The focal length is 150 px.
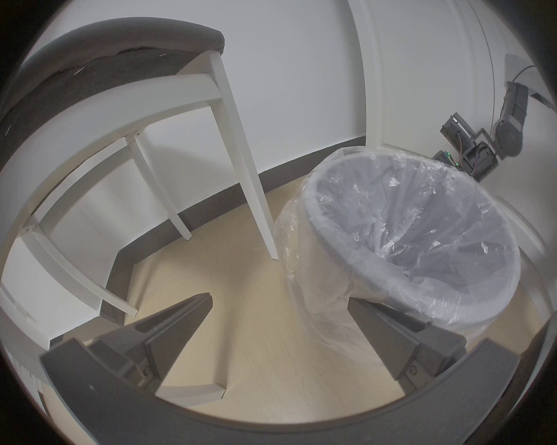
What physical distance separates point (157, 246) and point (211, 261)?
0.981 feet

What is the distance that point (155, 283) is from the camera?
0.40m

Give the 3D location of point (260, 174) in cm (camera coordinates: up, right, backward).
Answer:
(19.5, -7.2, -58.9)

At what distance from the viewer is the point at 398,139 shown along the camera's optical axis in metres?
0.37

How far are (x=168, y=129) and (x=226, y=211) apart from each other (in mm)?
361

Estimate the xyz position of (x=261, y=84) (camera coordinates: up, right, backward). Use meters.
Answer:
(0.476, -0.059, -0.403)

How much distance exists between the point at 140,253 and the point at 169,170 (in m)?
0.37

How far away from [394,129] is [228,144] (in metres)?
0.50

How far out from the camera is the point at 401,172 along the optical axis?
0.560ft

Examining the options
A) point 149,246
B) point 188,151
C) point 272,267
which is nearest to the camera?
point 272,267

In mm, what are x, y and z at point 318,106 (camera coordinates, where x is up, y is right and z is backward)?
(502, 172, -537)

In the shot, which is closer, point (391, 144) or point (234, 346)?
point (234, 346)

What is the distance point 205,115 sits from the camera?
0.38 metres

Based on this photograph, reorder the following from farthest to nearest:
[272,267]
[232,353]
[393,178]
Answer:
1. [272,267]
2. [232,353]
3. [393,178]

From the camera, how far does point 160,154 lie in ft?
1.24

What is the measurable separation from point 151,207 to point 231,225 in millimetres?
302

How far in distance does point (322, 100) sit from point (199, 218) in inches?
28.11

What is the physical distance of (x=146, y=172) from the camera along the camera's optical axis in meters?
0.34

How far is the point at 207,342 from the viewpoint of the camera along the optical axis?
254mm

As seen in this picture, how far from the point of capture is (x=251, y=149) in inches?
20.49

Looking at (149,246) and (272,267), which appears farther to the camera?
(149,246)

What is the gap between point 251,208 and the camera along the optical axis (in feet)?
0.90

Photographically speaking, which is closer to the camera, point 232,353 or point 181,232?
point 232,353
